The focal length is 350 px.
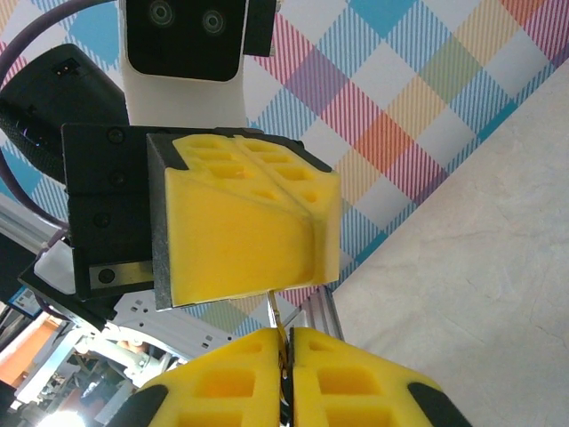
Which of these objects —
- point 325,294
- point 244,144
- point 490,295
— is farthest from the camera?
point 325,294

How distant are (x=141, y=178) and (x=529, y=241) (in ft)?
1.490

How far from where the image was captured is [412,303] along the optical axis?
0.510m

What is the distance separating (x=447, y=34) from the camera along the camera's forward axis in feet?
2.032

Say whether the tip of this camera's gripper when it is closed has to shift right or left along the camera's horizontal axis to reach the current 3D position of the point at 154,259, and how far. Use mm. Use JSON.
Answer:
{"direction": "left", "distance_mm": 41}

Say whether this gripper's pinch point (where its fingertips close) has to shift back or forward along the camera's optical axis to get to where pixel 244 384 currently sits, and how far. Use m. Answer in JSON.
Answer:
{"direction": "back", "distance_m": 0.021}

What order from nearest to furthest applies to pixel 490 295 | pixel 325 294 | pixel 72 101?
1. pixel 72 101
2. pixel 490 295
3. pixel 325 294

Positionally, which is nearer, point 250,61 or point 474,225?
point 474,225

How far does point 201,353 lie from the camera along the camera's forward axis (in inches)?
17.35

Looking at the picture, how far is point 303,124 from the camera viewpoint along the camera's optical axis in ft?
2.184

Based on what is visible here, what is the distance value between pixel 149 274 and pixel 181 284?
0.066 meters

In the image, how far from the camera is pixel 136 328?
44.3 centimetres

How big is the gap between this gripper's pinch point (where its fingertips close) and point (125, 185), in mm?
81

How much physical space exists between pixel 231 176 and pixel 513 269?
43.5cm

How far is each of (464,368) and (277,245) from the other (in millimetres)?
400

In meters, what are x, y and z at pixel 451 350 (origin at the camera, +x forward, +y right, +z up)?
(0.407, 0.201, -0.160)

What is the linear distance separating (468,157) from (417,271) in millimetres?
300

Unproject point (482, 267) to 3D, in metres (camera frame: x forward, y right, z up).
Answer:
(0.449, 0.261, -0.068)

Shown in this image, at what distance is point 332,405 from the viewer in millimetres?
59

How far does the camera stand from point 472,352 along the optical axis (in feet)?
1.261

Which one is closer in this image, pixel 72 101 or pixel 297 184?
pixel 297 184

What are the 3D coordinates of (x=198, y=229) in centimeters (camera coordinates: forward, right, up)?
(8.0, -1.9, -0.3)

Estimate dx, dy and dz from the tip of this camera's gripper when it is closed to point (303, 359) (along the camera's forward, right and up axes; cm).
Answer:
(-2.0, 0.3, 0.5)

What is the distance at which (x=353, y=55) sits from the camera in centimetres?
62.8

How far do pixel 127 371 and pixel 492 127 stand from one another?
1.386 meters

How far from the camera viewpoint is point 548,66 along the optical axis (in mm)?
641

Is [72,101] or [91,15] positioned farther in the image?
[91,15]
